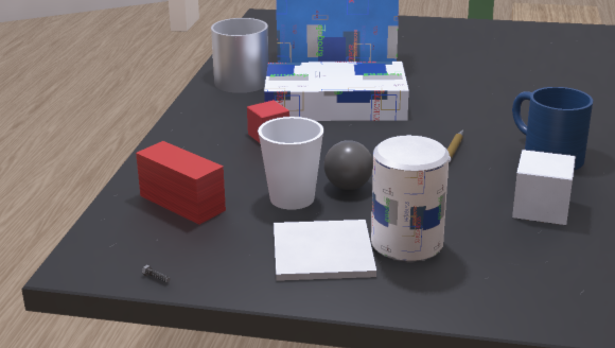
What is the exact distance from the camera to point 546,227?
987 mm

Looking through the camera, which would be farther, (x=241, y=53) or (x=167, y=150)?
(x=241, y=53)

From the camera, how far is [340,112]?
48.45 inches

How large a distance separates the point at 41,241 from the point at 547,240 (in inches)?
63.69

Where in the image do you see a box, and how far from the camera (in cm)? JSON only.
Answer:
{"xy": [337, 5], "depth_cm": 129.6}

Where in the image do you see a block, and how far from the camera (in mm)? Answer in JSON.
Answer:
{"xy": [181, 181], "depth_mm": 991}

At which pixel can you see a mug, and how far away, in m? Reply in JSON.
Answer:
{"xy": [556, 122], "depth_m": 1.072}

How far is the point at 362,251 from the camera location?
0.93 meters

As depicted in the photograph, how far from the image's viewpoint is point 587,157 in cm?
113.3

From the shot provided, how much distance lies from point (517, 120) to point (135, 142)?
1820 millimetres

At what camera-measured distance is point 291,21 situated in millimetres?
1312

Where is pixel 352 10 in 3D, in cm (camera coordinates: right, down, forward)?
(6.4, -23.1, 129.7)

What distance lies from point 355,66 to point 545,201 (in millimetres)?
405

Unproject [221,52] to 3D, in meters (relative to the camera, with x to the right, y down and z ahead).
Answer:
(-0.123, -0.173, 1.308)

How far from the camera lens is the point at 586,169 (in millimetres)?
1105

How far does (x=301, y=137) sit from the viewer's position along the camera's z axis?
1043 mm

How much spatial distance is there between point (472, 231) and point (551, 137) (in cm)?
18.3

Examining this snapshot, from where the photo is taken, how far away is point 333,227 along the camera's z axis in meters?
0.98

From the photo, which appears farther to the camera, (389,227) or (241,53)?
(241,53)

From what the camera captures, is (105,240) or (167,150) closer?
(105,240)

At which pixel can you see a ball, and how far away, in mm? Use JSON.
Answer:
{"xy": [348, 164], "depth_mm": 1030}
